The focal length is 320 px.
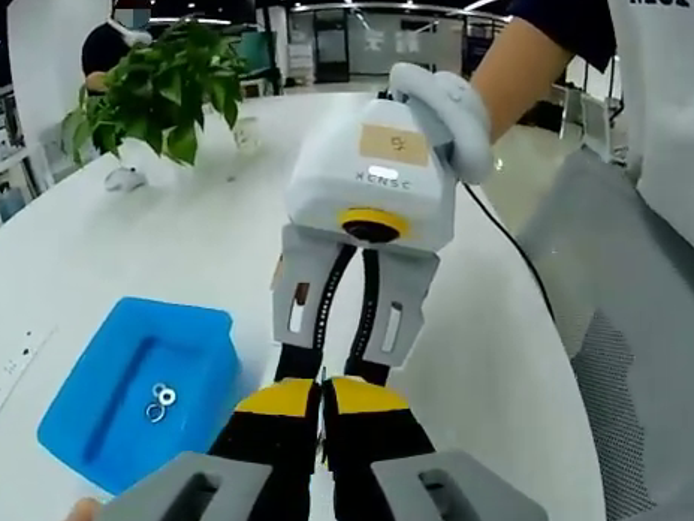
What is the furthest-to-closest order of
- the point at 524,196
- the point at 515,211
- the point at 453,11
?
1. the point at 453,11
2. the point at 524,196
3. the point at 515,211

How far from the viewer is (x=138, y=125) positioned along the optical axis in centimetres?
40.5

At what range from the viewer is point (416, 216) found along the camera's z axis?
0.115 metres

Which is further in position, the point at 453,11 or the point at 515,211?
the point at 453,11

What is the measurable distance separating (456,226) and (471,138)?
0.340 m

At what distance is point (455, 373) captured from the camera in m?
0.252

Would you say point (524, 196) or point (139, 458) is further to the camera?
point (524, 196)

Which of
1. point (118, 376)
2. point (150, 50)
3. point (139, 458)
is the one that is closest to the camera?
point (139, 458)

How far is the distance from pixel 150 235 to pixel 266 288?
0.792ft

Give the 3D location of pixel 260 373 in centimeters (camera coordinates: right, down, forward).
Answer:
(-7.2, 9.8, 25.3)

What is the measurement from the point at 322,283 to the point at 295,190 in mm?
61

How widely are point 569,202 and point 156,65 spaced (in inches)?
27.07

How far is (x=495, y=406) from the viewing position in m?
0.222

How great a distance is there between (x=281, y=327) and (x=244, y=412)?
0.077 meters

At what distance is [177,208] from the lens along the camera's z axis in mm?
496

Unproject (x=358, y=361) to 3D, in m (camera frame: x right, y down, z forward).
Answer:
(0.006, 0.052, 0.158)

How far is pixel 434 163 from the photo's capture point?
113 millimetres

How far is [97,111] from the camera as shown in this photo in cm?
38.2

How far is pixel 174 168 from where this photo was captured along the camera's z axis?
0.667 metres

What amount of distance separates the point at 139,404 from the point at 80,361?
6.3 cm

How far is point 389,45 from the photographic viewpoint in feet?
17.502

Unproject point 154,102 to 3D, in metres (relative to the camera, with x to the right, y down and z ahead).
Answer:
(-0.317, -0.261, 0.411)

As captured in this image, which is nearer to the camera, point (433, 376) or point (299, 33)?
point (433, 376)
